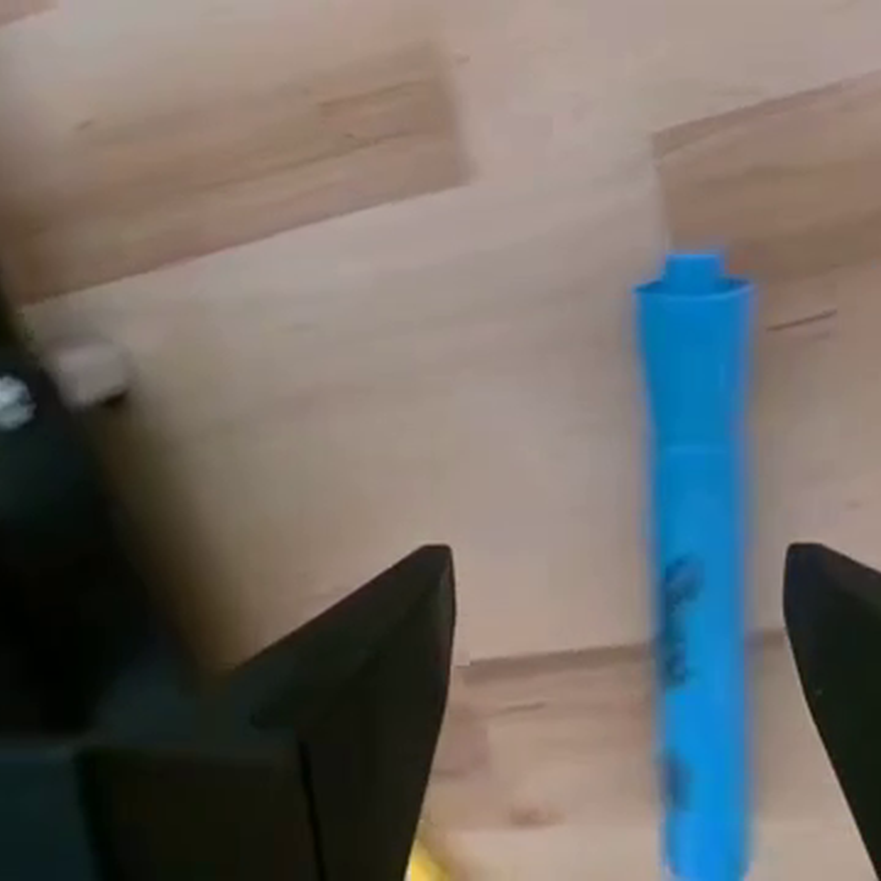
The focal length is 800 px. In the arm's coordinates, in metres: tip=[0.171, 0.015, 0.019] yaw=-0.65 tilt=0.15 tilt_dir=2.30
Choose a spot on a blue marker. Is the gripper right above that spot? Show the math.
Blue marker: pixel (691, 304)
Where the gripper would land: (638, 508)
Offset right in the picture: about 0.008 m
Offset up in the picture: about 0.036 m
Picture right, in the arm's axes = (cos(yaw), sin(yaw)) = (cos(-0.65), sin(-0.65)) = (0.796, -0.605)
Picture up, in the arm's axes = (-sin(yaw), cos(yaw)) = (0.605, 0.796)
Move = offset right * picture right + offset up * picture up = 0.008 * (0.796, -0.605) + 0.036 * (0.605, 0.796) = (0.028, 0.024) m
New position = tip + move = (0.171, 0.015) + (0.028, 0.024) = (0.199, 0.039) m
Distance to move = sqrt(0.028^2 + 0.024^2) = 0.037 m
Lined up (within 0.02 m)? 0.037 >= 0.02, so no
